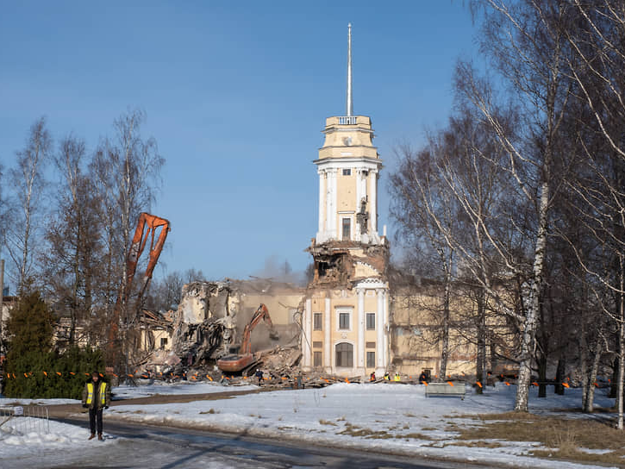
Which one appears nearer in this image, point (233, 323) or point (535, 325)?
point (535, 325)

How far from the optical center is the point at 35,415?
73.7 feet

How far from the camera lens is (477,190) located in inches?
1067

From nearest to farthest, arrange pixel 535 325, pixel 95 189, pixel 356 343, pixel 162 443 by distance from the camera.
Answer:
1. pixel 162 443
2. pixel 535 325
3. pixel 95 189
4. pixel 356 343

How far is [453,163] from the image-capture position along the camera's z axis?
27.8m

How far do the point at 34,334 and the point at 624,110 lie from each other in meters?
24.5

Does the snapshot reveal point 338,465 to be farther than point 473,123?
No

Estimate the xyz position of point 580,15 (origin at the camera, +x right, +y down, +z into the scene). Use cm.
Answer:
(751, -614, 2139)

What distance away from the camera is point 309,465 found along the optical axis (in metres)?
13.9

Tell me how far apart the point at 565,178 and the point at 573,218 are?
4.92ft

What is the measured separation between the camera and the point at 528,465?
14073 mm

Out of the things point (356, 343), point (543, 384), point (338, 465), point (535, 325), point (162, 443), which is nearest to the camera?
point (338, 465)

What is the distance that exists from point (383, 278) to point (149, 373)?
19750 mm

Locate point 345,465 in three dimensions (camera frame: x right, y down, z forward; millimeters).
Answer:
(609, 4287, 14170)

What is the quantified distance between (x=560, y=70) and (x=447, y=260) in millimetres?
16527

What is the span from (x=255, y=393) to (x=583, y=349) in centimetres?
1762

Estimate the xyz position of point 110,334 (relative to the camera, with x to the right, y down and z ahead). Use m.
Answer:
(-10.08, 5.02, 37.98)

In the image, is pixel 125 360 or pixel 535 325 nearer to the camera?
pixel 535 325

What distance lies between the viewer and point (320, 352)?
202ft

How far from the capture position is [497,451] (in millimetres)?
15713

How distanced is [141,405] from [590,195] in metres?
17.8

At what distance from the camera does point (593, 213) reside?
23.9 metres

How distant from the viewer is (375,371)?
5932 cm
